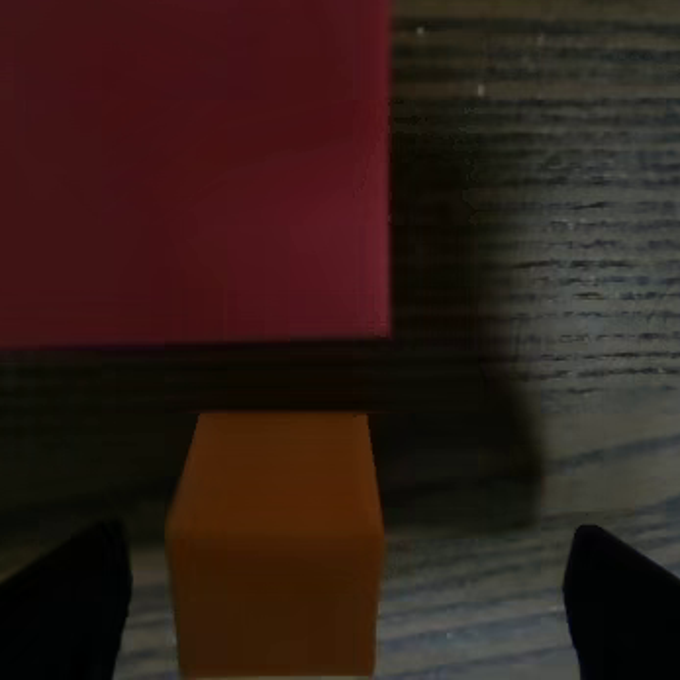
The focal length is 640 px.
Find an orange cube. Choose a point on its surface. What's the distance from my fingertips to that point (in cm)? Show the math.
Where the fingertips would meet: at (340, 563), depth ≈ 9.6 cm
Orange cube: at (275, 563), depth ≈ 7.2 cm
Forward = object depth − fingertip depth = 7.2 − 9.6 = -2.4 cm
Right of the fingertips ≈ -0.7 cm
Down from the fingertips ≈ -0.9 cm
Total distance = √(forward² + right² + down²) = √((-2.4)² + (-0.7)² + (-0.9)²) = 2.7 cm
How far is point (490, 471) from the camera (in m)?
0.102
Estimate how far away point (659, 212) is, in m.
0.087
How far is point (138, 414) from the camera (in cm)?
9.5
